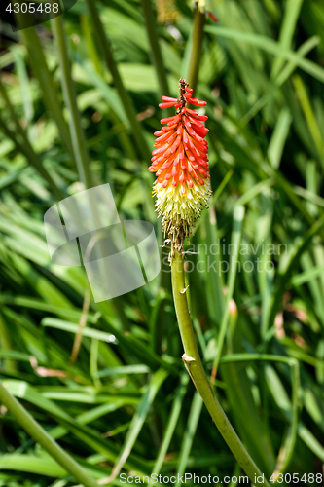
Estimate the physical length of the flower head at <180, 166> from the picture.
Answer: 160 millimeters.
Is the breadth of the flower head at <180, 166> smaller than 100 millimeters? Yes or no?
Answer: yes
